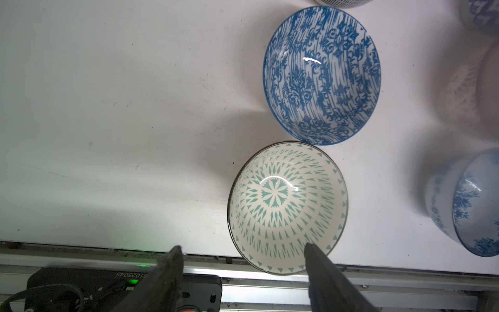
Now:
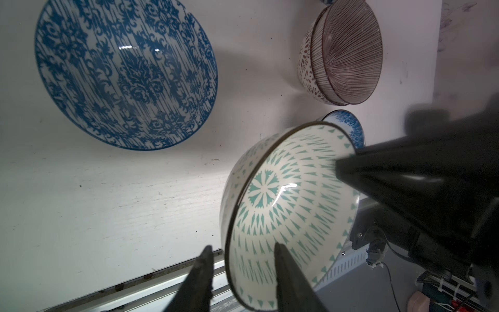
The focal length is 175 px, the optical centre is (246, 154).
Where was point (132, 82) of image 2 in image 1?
[290, 89]
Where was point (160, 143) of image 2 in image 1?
[319, 140]
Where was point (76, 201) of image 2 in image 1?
[228, 174]
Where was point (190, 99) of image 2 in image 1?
[335, 110]
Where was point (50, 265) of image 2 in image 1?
[199, 219]
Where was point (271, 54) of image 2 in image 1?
[409, 80]
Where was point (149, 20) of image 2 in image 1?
[323, 41]
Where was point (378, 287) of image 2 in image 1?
out of view
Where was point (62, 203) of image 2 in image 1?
[219, 173]
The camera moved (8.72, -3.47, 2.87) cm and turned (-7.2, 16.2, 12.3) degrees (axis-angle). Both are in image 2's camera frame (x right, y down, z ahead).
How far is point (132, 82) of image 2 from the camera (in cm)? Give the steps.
Match in image 1: (290, 89)
Lens distortion: small
Corrected for the turn = (290, 89) rotated by (7.2, -16.2, -12.3) degrees = (223, 61)
Disparity in x = 223 − 132 = 91 px
Pixels from centre = 223 − 246 = -23 px
Depth = (focal length × move right − pixels from centre × move ahead) ÷ disparity = (175 × 8.72 − (-23) × 2.87) ÷ 91 = (1526 − (-66.01)) ÷ 91 = 1592.01 ÷ 91 = 17.5 cm
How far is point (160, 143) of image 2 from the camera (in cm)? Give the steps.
Match in image 1: (319, 140)
Lens distortion: small
Corrected for the turn = (319, 140) rotated by (7.2, -16.2, -12.3) degrees = (260, 110)
Disparity in x = 260 − 160 = 100 px
Pixels from centre = 260 − 246 = 14 px
Depth = (focal length × move right − pixels from centre × move ahead) ÷ disparity = (175 × 8.72 − 14 × 2.87) ÷ 100 = (1526 − 40.18) ÷ 100 = 1485.82 ÷ 100 = 14.9 cm
